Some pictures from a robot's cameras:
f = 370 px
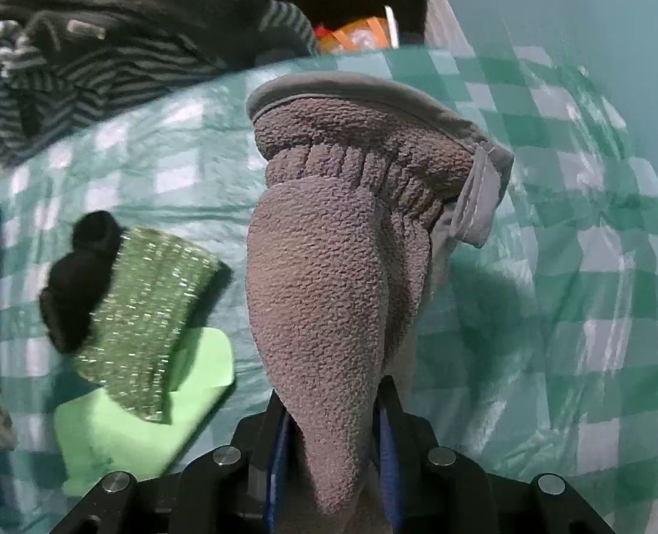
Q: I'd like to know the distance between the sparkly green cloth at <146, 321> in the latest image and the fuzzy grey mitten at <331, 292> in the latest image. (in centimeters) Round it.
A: 14 cm
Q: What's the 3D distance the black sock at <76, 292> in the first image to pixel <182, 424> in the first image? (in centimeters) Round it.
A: 10 cm
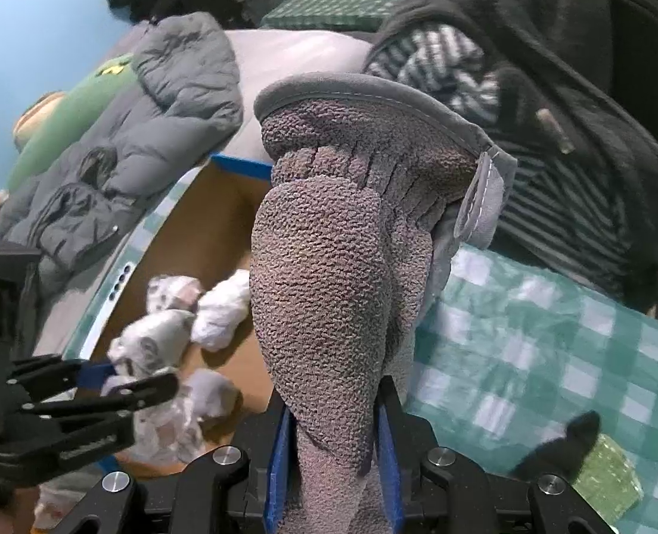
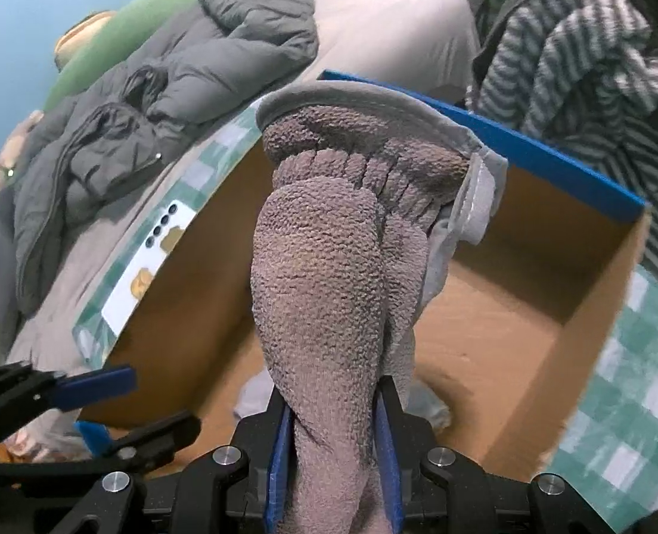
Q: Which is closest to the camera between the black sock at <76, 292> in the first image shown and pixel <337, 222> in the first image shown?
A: pixel <337, 222> in the first image shown
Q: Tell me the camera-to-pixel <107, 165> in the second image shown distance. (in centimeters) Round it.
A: 92 cm
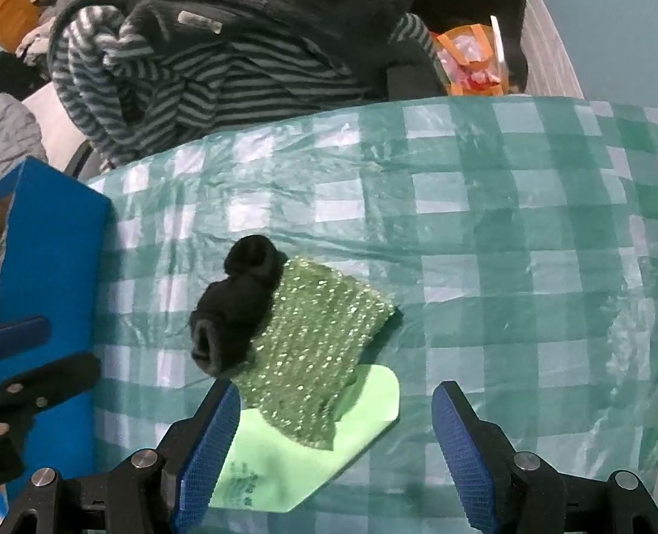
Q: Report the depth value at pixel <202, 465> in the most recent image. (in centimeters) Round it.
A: 8 cm
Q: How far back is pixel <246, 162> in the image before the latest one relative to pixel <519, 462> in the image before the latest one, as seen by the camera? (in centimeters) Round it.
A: 9 cm
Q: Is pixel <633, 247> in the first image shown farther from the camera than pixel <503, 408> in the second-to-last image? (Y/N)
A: N
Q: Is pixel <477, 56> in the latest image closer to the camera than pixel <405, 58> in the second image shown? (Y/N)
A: N
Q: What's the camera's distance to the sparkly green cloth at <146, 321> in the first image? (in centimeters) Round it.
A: 19 cm
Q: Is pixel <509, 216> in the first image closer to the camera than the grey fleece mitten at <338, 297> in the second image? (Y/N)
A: N
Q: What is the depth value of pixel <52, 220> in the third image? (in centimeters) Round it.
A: 80 cm
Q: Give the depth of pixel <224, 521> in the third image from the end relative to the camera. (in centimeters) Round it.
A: 6 cm
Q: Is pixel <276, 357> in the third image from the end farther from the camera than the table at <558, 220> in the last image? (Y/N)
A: N
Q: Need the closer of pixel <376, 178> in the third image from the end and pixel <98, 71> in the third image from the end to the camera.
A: pixel <376, 178> in the third image from the end
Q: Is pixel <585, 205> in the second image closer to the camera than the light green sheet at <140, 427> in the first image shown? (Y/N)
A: N
